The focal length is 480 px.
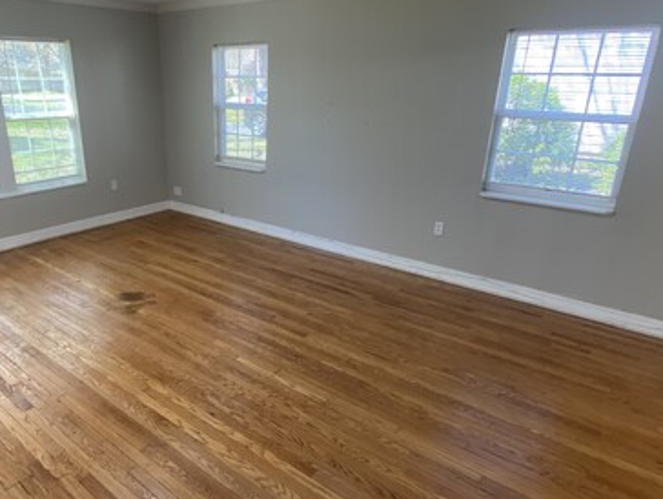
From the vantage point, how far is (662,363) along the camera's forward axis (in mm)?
3194

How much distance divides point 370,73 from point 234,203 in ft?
6.78

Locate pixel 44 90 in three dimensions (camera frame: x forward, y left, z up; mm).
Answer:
(4267, 2800, 1550)

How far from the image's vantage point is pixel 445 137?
387 centimetres

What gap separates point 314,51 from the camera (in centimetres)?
427

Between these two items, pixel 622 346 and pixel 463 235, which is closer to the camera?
pixel 622 346

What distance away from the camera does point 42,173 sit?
4.43 metres

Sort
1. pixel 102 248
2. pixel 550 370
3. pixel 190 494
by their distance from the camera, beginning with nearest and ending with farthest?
pixel 190 494 < pixel 550 370 < pixel 102 248

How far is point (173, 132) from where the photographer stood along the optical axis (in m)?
5.45

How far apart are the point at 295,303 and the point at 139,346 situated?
119 cm

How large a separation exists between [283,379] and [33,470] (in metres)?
1.27

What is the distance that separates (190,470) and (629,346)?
2.80 meters

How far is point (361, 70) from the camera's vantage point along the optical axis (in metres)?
4.08

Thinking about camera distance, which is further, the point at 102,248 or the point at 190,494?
the point at 102,248

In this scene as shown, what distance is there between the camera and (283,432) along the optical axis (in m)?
2.25

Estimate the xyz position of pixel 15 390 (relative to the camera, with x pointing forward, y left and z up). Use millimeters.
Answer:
(2288, 1670, -744)

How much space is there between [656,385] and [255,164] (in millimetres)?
3659

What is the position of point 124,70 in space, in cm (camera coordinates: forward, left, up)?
(490, 226, 194)

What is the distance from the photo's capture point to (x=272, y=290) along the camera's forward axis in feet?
12.3

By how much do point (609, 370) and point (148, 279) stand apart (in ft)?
10.4

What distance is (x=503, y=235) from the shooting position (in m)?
3.84

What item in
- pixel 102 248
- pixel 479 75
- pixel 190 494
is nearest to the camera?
pixel 190 494

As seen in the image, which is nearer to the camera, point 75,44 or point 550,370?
point 550,370
